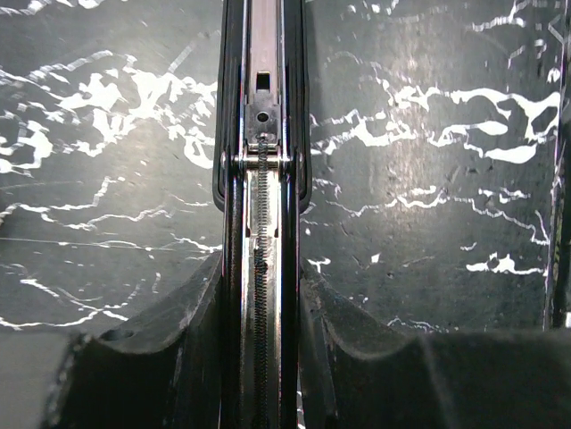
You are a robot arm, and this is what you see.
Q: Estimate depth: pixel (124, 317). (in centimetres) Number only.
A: 24
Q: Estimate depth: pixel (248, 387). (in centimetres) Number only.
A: 12
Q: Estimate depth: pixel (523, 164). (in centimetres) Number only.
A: 22
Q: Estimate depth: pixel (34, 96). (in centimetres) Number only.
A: 24
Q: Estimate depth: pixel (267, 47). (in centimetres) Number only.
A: 15
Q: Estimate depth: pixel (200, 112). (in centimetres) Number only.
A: 24
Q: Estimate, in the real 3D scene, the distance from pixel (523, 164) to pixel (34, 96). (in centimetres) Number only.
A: 30
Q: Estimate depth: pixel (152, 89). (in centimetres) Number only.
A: 24
